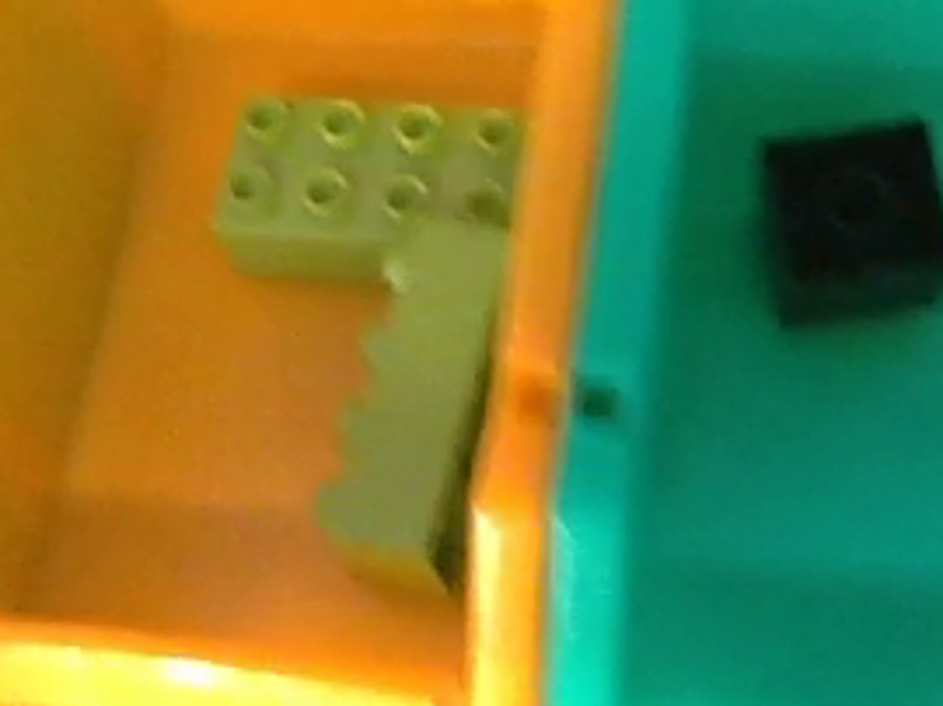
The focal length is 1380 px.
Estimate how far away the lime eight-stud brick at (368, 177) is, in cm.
27.4
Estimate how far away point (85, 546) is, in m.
0.28
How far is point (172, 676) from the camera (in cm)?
22.4
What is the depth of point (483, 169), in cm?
26.8
